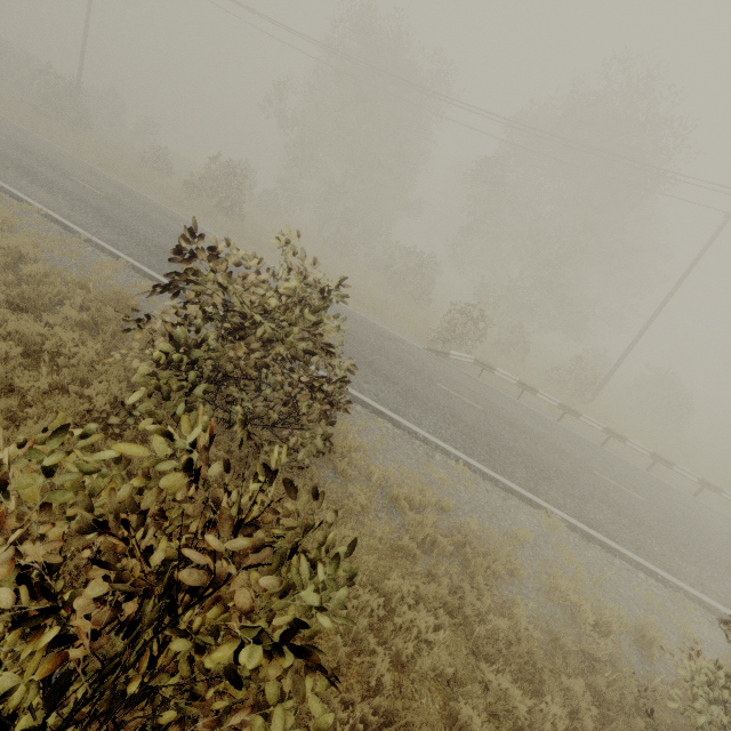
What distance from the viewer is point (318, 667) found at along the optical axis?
57.7 inches

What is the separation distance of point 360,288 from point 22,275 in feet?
50.7

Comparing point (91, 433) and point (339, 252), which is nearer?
point (91, 433)

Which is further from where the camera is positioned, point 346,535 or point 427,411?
point 427,411

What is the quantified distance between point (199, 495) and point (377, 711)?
3.99 m

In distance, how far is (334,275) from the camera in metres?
21.4

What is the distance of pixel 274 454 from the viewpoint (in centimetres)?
237

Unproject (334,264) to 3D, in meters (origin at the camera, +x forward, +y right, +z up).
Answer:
(24.75, -2.13, 6.84)

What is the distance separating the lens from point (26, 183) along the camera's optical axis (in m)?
12.9

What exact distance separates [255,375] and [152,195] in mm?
20128

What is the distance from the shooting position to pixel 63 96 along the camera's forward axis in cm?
2609

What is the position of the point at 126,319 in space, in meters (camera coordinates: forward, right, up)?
(5.45, -3.57, 0.69)

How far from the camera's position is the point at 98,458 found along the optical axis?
187 cm

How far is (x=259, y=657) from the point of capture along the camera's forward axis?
124cm

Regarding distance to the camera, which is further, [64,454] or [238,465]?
[238,465]

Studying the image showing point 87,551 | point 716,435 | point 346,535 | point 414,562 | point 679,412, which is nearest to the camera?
point 87,551

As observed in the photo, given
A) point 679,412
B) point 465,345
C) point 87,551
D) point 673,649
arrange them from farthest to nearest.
1. point 679,412
2. point 465,345
3. point 673,649
4. point 87,551

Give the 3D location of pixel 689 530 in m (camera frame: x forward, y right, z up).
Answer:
(11.26, 9.97, -5.08)

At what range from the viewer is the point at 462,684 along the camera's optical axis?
4.57m

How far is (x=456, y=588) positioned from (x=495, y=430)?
6331mm

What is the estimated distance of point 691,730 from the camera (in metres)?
5.09

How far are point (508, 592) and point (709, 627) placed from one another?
18.0 feet
